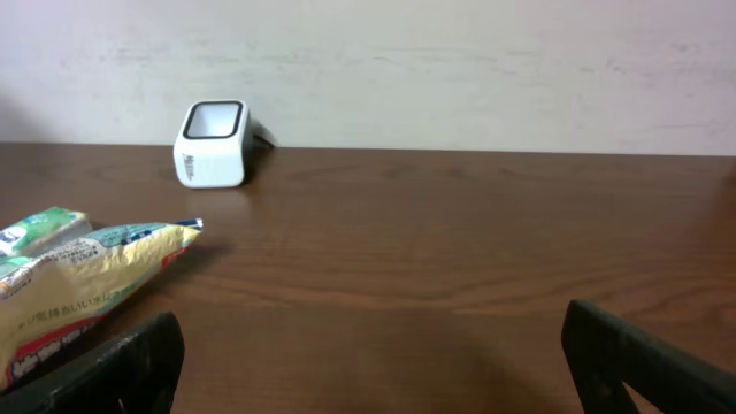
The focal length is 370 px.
is the package near (62, 288) on the gripper's right side
Reply YES or NO.
Answer: NO
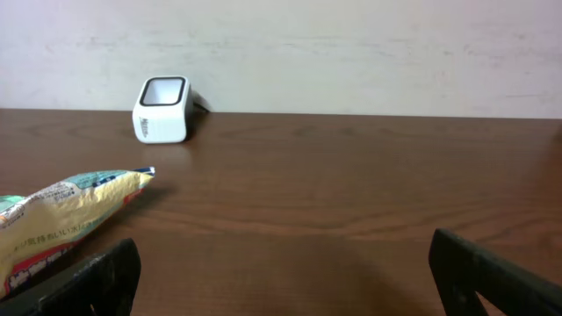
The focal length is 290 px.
is the pale yellow plastic snack bag near (47, 219) on the gripper's right side
Reply YES or NO.
Answer: NO
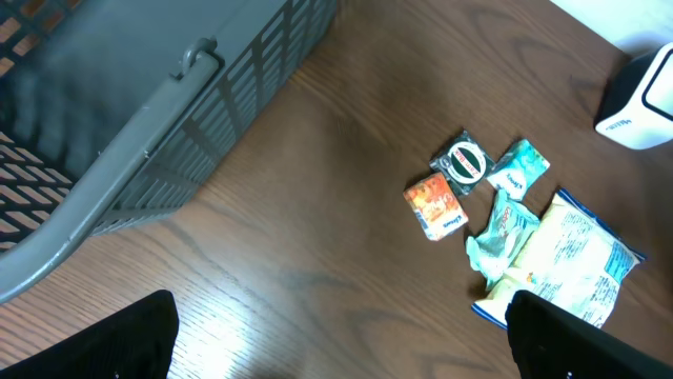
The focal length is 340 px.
is the snack bag near (494, 248) on the gripper's right side
Reply YES or NO.
Answer: YES
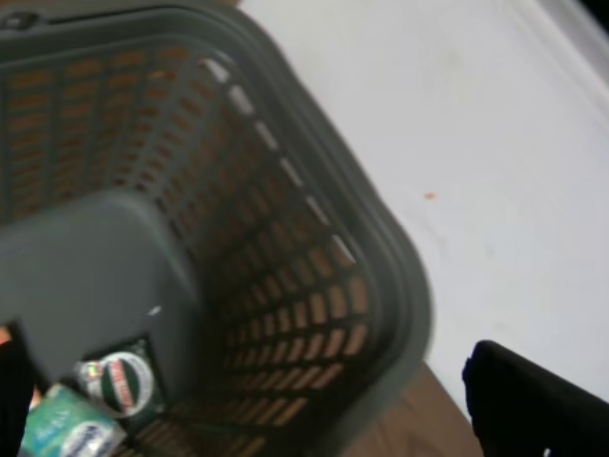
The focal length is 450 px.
is the package near (71, 430) on the gripper's right side
Reply YES or NO.
Answer: NO
